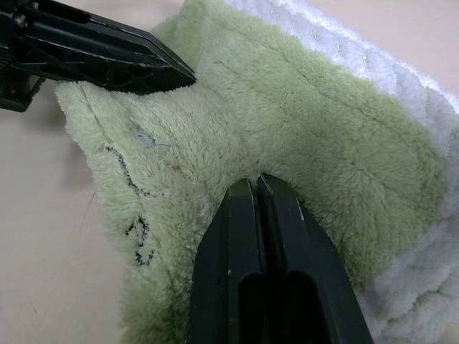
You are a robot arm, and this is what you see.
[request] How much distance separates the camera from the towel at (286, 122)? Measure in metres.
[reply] 0.095 metres
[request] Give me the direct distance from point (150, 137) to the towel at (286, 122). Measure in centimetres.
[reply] 4.7 centimetres
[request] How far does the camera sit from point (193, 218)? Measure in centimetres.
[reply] 8.5 centimetres
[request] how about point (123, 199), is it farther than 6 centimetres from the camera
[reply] yes
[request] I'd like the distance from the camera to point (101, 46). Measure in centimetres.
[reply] 11.0 centimetres
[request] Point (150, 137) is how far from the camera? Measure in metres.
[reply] 0.098 metres
